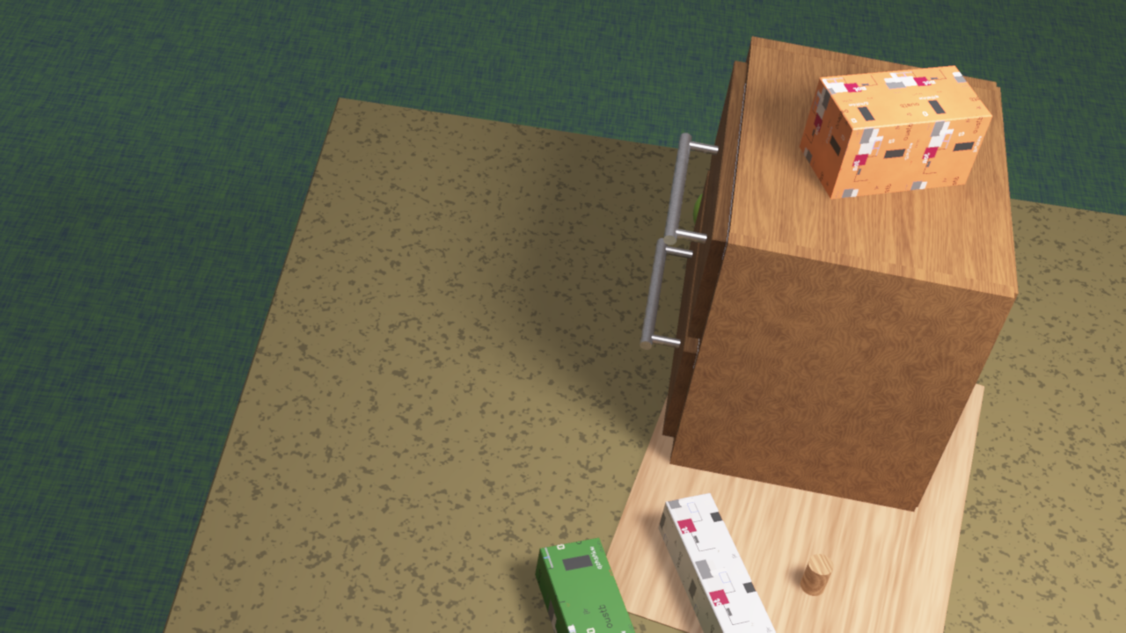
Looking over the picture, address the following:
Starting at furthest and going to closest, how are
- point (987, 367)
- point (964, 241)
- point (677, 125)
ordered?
point (677, 125), point (987, 367), point (964, 241)

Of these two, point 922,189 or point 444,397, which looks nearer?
point 922,189

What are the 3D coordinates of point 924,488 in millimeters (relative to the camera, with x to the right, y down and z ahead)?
(320, 153, 1330)

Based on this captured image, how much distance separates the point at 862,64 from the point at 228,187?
1.609m

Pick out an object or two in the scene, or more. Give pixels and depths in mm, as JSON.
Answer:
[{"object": "cylinder", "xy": [816, 575], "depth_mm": 1257}]

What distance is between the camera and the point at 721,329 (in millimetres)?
1232

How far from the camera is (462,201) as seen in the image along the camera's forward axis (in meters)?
1.580

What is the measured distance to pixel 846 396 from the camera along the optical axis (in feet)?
4.148

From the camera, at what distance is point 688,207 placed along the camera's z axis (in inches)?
63.63

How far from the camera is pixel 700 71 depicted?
10.246ft

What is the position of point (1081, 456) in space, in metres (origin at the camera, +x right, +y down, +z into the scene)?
(0.494, 0.134, 1.428)

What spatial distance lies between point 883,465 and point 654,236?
0.384m

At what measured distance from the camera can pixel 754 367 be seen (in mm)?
1257

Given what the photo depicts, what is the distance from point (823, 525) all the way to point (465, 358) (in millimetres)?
367

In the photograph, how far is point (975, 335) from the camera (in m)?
1.193

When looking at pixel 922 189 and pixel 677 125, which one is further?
pixel 677 125

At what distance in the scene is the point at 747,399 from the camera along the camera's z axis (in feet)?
4.217

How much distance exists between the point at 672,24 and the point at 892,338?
2124 mm
